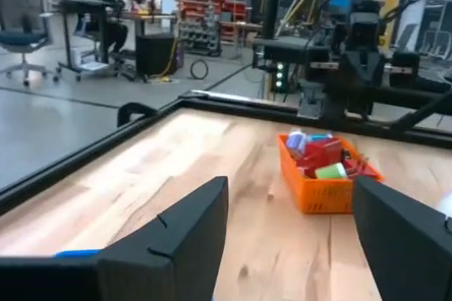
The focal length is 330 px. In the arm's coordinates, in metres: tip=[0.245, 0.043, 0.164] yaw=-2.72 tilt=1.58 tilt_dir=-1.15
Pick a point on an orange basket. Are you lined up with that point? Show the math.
Orange basket: pixel (322, 194)
Going straight down, the gripper lands: below the picture
Gap right in the picture ≈ 0.077 m
Gap up in the picture ≈ 0.264 m
Picture right, in the arm's axes = (cos(yaw), sin(yaw)) = (cos(-2.72), sin(-2.72)) = (-0.912, -0.409)
Picture up, in the arm's axes = (-sin(yaw), cos(yaw)) = (0.409, -0.912)
Move = gap right × picture right + gap up × picture up = 0.077 × (-0.912, -0.409) + 0.264 × (0.409, -0.912) = (0.038, -0.272) m
Goal = tip + move = (0.245, 0.043) + (0.038, -0.272) = (0.283, -0.229) m
Distance to move = √(0.038² + (-0.272)²) = 0.275 m
Lined up (within 0.02 m)? 0.275 ≥ 0.02, so no
